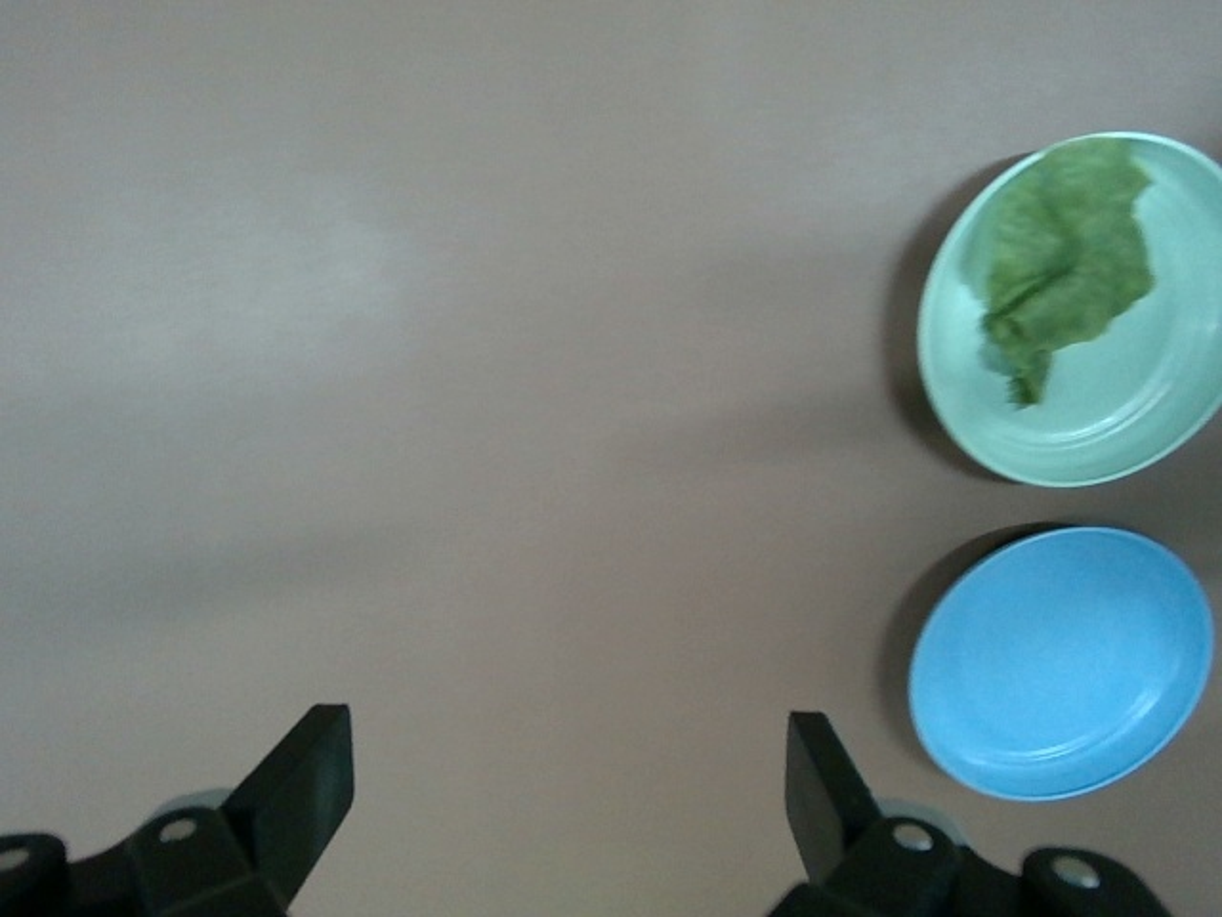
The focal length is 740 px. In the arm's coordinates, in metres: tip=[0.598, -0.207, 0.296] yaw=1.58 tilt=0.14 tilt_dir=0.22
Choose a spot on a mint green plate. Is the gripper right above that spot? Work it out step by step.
Mint green plate: pixel (1129, 449)
Where the gripper would land: (585, 460)
Error right in the picture ≈ 0.330 m
Error up in the picture ≈ 0.002 m
Picture right, in the arm's axes = (cos(yaw), sin(yaw)) = (cos(1.58), sin(1.58)) = (-0.009, 1.000)
Picture up, in the arm's axes = (-sin(yaw), cos(yaw)) = (-1.000, -0.009)
Move = error right * picture right + error up * picture up = 0.330 * (-0.009, 1.000) + 0.002 * (-1.000, -0.009) = (-0.005, 0.330) m
Goal = tip + move = (0.598, -0.207) + (-0.005, 0.330) = (0.593, 0.123) m
Distance to move = sqrt((-0.005)^2 + 0.330^2) = 0.330 m
Lined up (within 0.02 m)? 0.330 >= 0.02, so no
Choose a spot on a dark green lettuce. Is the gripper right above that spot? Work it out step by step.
Dark green lettuce: pixel (1064, 247)
Where the gripper would land: (585, 460)
Error right in the picture ≈ 0.271 m
Error up in the picture ≈ 0.121 m
Picture right, in the arm's axes = (cos(yaw), sin(yaw)) = (cos(1.58), sin(1.58)) = (-0.009, 1.000)
Picture up, in the arm's axes = (-sin(yaw), cos(yaw)) = (-1.000, -0.009)
Move = error right * picture right + error up * picture up = 0.271 * (-0.009, 1.000) + 0.121 * (-1.000, -0.009) = (-0.123, 0.270) m
Goal = tip + move = (0.598, -0.207) + (-0.123, 0.270) = (0.475, 0.063) m
Distance to move = sqrt((-0.123)^2 + 0.270^2) = 0.297 m
Lined up (within 0.02 m)? 0.297 >= 0.02, so no
